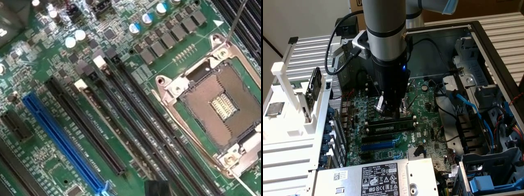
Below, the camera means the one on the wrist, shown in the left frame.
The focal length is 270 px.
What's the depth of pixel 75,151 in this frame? 20.0cm
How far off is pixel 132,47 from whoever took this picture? 21.0cm
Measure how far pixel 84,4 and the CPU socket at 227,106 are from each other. 14.1cm
